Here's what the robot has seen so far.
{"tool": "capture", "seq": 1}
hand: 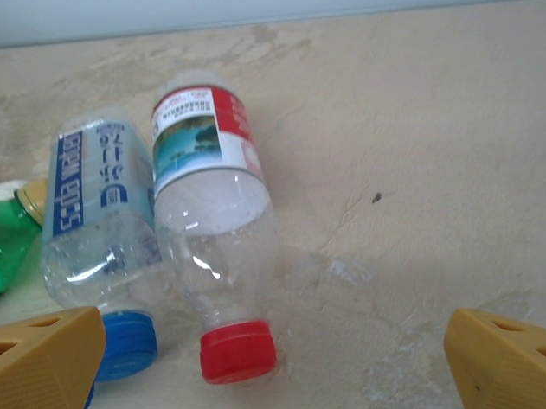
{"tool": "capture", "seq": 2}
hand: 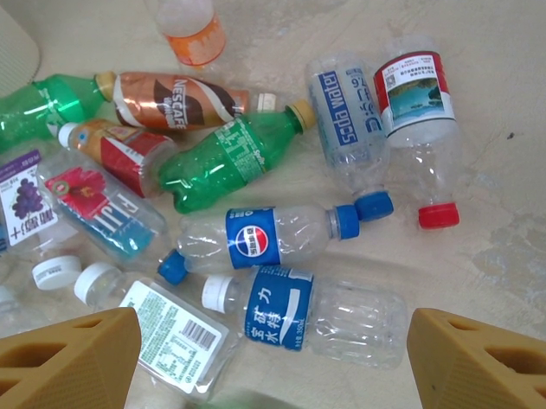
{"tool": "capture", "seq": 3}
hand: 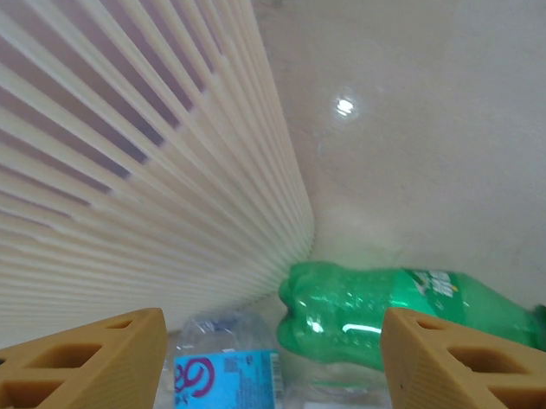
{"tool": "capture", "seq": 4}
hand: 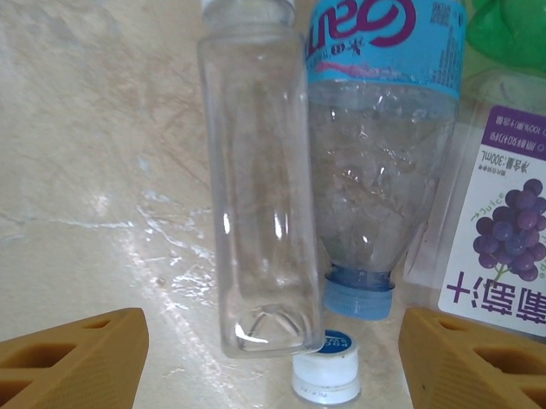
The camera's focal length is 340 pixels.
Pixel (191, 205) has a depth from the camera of nineteen centimetres.
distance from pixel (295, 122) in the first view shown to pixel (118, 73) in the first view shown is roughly twenty-two centimetres
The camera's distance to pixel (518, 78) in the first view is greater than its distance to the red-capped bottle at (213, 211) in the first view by ten centimetres.
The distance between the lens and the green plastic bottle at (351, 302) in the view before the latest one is twenty centimetres.
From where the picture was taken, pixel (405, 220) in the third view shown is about twenty-six centimetres away.
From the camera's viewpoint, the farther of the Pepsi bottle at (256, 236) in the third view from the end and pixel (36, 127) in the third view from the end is pixel (36, 127) in the third view from the end.
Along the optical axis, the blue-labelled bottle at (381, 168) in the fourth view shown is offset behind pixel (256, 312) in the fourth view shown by two centimetres.
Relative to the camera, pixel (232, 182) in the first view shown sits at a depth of seventeen centimetres.
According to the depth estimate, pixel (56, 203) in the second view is thirty centimetres from the camera.
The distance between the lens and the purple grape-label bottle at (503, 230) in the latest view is fifteen centimetres.
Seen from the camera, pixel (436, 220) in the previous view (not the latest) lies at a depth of twenty-five centimetres.
